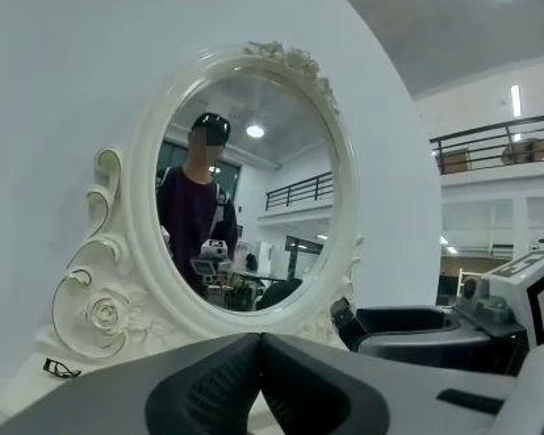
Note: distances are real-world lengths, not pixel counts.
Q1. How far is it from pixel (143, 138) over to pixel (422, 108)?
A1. ~5.473 m.

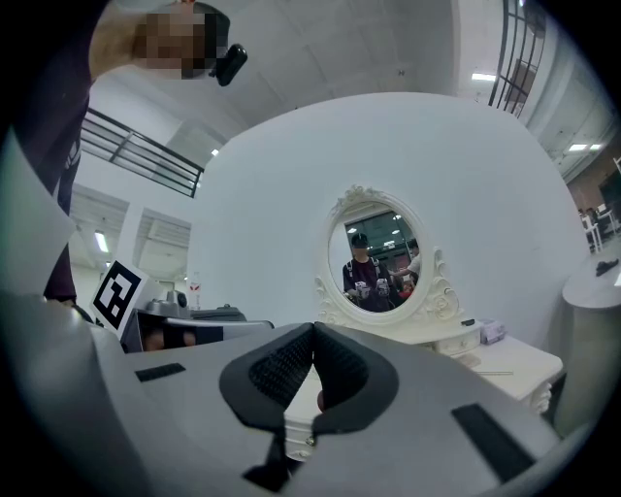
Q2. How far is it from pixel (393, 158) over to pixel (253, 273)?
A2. ~1.193 m.

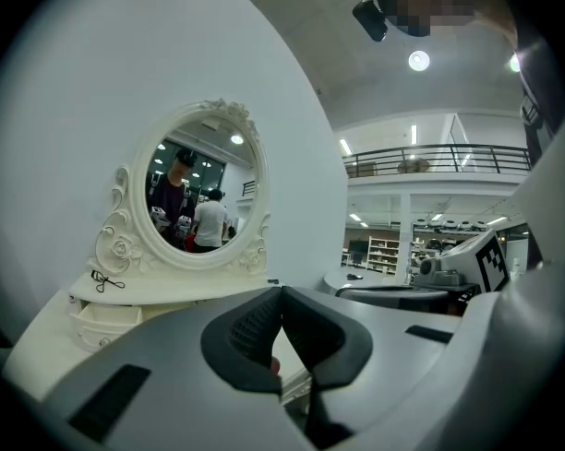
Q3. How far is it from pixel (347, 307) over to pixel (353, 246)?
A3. ~6.765 m.

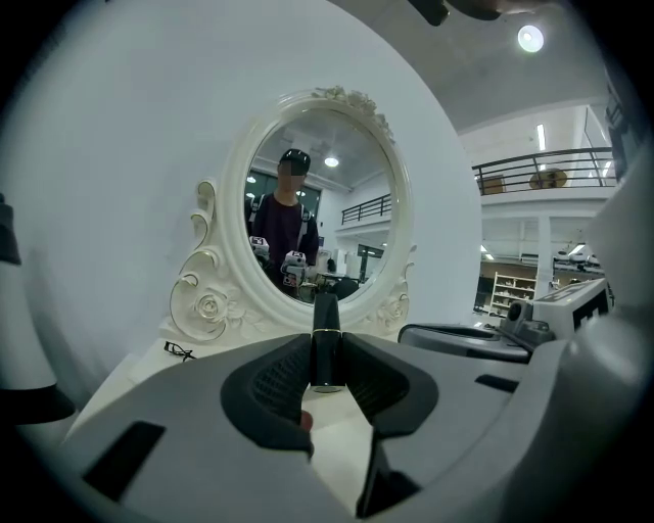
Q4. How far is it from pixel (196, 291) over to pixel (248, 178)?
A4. ~0.252 m.

